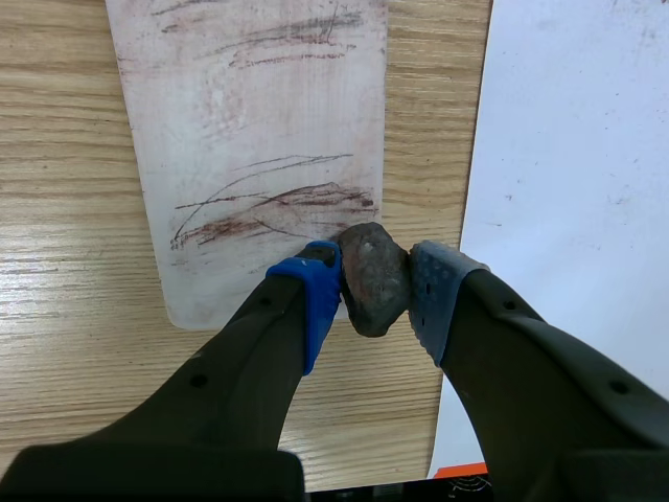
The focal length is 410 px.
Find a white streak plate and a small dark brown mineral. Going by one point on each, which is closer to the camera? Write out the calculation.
White streak plate: at (252, 137), depth ≈ 9.5 cm
Small dark brown mineral: at (371, 276), depth ≈ 11.7 cm
Comparison: 9.5 < 11.7
Closer to the camera: white streak plate
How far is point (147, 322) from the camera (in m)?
0.13
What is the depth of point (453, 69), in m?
0.11
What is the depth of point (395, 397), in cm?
15.4
